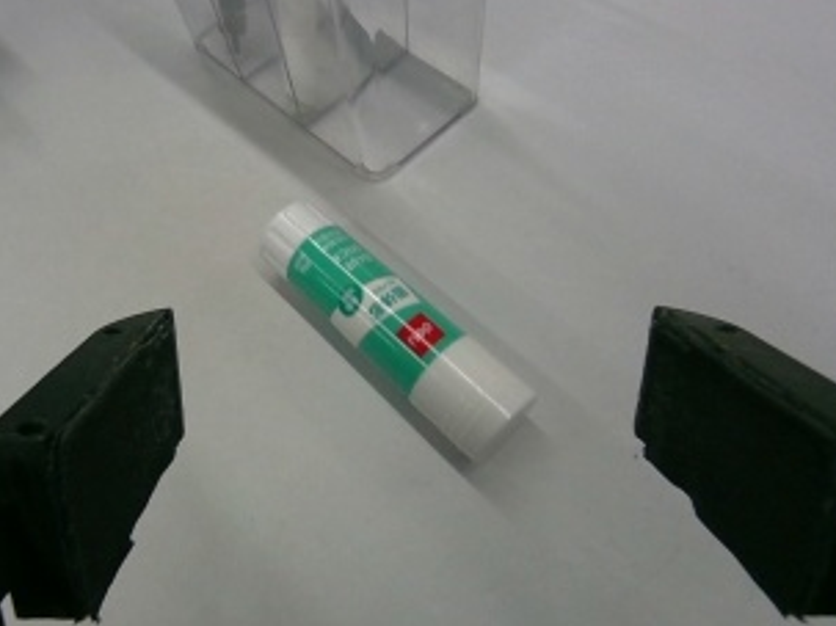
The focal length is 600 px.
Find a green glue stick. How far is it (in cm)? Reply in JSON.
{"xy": [470, 395], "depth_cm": 15.8}
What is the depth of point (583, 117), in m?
0.227
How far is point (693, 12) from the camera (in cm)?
24.5
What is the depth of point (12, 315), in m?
0.215
